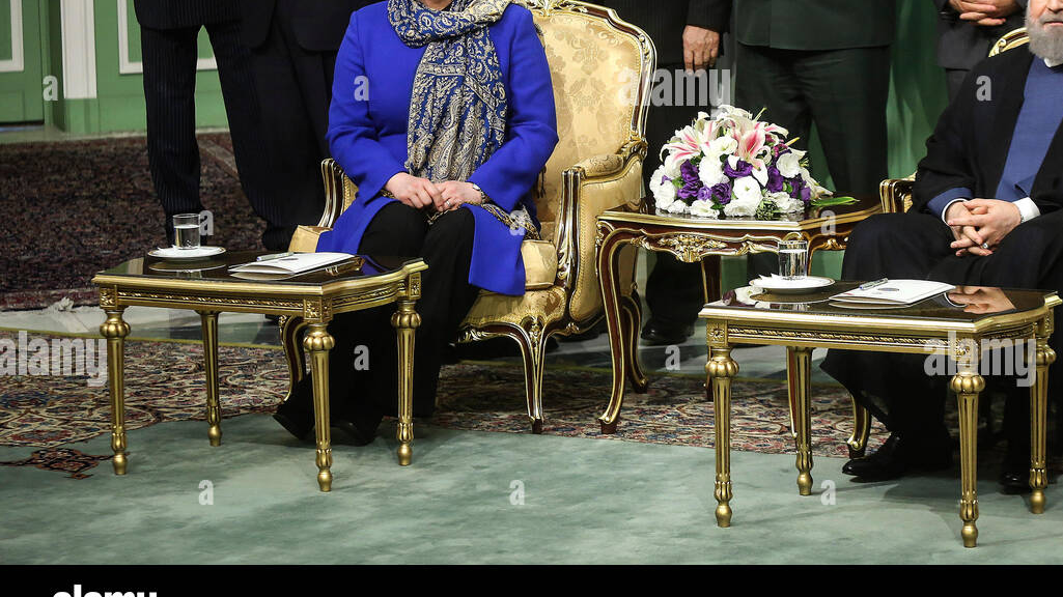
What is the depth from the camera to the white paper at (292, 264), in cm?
845.3
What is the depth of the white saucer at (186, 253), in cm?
873.4
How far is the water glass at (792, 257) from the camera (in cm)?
780.9
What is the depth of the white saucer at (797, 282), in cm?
766.4
